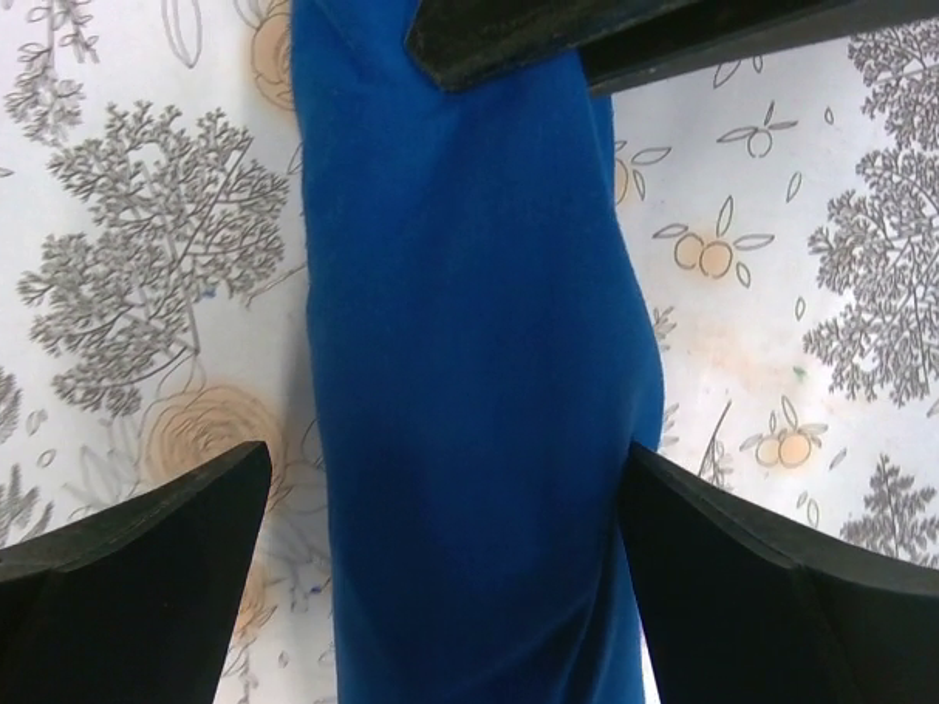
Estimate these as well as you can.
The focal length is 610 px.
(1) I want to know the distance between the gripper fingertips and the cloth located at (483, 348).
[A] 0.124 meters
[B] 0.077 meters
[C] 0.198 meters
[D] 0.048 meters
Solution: D
